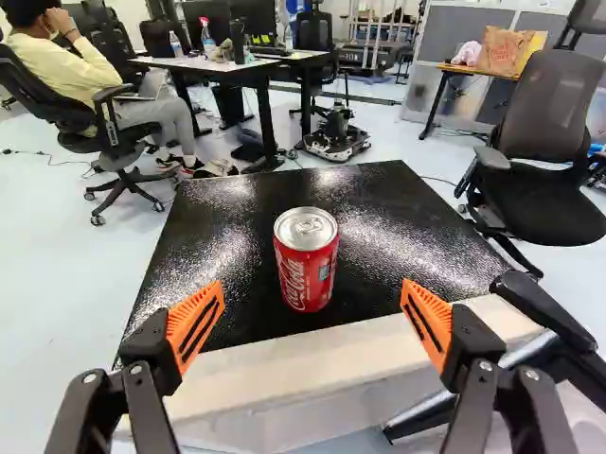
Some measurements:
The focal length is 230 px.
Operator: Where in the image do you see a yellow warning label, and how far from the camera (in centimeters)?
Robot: No yellow warning label visible
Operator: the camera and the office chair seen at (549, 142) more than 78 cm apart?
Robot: Yep
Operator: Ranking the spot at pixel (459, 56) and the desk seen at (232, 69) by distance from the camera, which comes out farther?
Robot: The spot at pixel (459, 56)
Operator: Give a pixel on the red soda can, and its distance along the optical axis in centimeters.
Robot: (308, 270), 19.1 cm
